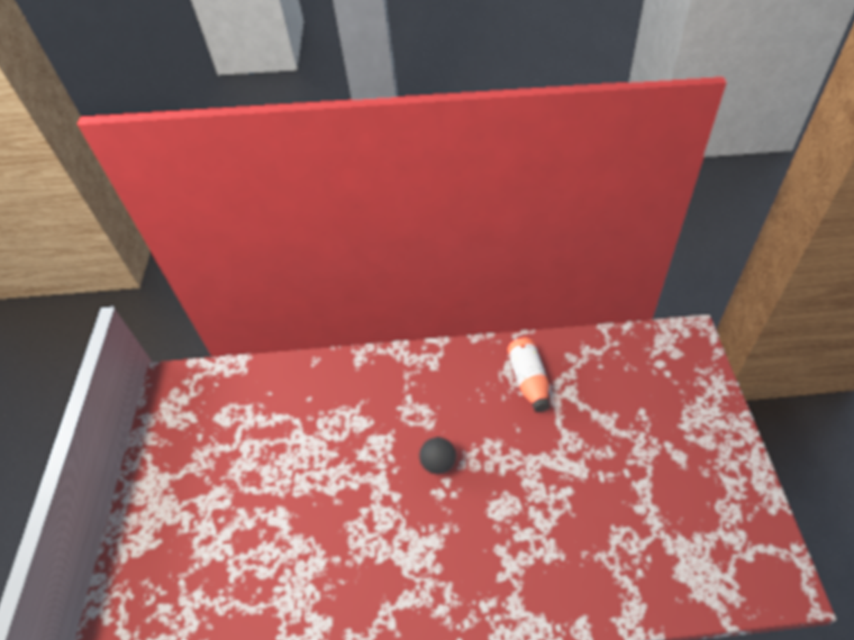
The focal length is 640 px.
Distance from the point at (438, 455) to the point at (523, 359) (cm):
24.2
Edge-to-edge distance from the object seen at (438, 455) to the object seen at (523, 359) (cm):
15.5
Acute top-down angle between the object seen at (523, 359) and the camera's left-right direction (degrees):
80
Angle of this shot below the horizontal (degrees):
50
